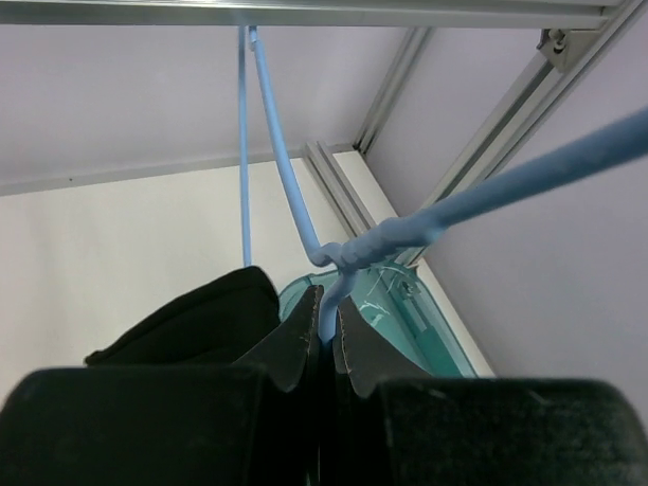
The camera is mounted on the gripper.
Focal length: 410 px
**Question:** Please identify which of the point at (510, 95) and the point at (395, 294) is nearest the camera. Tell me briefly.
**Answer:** That's the point at (510, 95).

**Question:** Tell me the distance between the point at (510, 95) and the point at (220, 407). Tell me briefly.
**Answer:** Close to 46.3 cm.

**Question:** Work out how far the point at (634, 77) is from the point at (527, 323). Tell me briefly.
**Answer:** Close to 37.2 cm.

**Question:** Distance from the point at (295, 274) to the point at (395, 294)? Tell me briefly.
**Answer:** 16.5 cm

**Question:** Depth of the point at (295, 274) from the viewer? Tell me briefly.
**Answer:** The point at (295, 274) sits about 67.3 cm away.

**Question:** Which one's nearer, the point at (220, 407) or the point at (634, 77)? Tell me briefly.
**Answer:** That would be the point at (220, 407).

